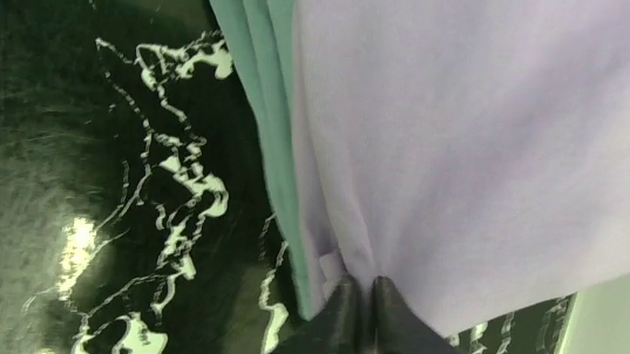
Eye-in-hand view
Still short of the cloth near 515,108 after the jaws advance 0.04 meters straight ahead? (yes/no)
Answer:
yes
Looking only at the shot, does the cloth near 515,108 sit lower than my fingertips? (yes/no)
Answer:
no
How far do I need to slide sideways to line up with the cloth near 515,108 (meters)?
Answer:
right by 0.064 meters
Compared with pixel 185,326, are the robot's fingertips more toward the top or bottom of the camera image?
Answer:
top
